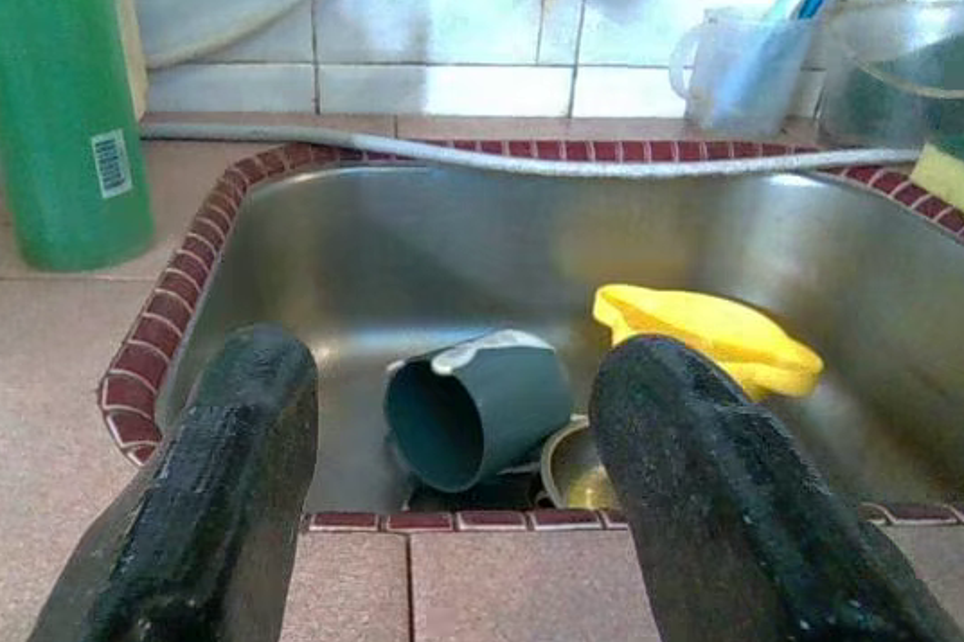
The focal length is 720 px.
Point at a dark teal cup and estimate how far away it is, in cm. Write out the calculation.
Pixel: (470, 410)
Edges: (393, 438), (568, 383)
Size in pixels = √((568 - 393)² + (438 - 383)²) = 183 px
Real size ≈ 11.2 cm
Distance from the camera = focal length × real size / size in pixels = 720 × 11.2 / 183 = 44.1 cm
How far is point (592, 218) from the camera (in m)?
0.503
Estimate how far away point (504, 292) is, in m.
0.533
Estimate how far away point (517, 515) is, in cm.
19.9
